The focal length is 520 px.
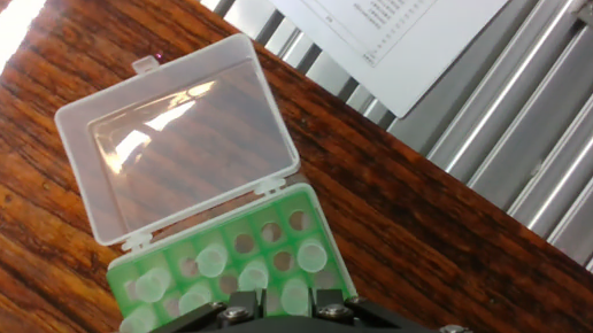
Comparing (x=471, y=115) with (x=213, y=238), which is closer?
(x=213, y=238)

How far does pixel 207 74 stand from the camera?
33.0 cm

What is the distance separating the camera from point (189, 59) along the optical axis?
31.0cm

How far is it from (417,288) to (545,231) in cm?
11.3

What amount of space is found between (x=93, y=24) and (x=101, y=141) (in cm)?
12.7

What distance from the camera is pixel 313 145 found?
0.419m

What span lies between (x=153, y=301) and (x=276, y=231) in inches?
2.95

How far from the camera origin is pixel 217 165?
1.324ft

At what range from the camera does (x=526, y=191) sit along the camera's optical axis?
16.57 inches

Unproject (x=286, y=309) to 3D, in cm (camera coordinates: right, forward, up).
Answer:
(-0.5, 27.7, -7.6)

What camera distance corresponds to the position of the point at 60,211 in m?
0.424

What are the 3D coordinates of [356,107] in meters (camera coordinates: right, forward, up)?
(0.049, 0.417, 0.048)

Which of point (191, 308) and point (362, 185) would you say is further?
point (362, 185)

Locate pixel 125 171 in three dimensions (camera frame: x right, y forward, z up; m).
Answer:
(-0.119, 0.364, -0.004)

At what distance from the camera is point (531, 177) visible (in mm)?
420

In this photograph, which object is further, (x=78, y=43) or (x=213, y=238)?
(x=78, y=43)

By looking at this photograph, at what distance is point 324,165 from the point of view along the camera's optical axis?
42.0 centimetres

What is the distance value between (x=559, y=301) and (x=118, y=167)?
358 millimetres

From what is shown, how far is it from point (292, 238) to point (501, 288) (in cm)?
22.6

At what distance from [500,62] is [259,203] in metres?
0.245

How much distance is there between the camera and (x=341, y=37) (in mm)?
410
